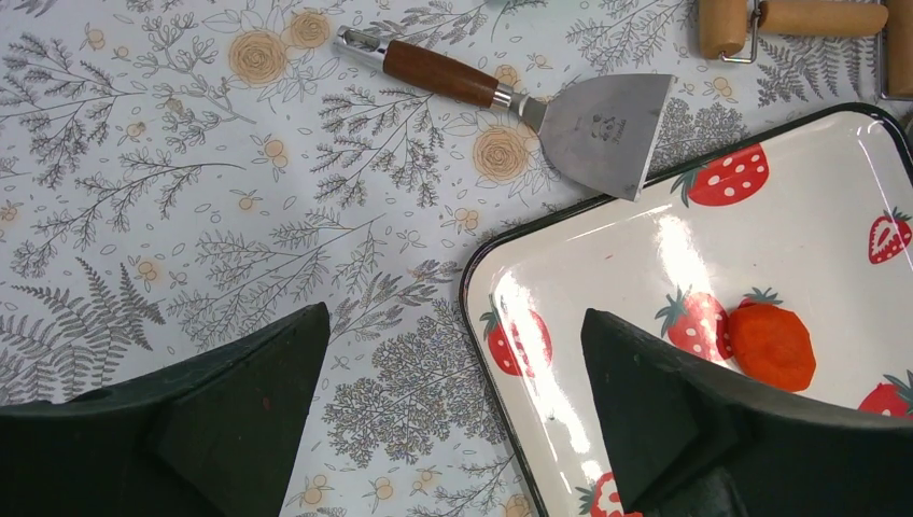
Estimate the left/right move needed to align the gripper with the wooden-handled scraper seen at (603,129).
10.1 cm right
i need the depth for the wooden-handled scraper seen at (603,129)
31.6 cm
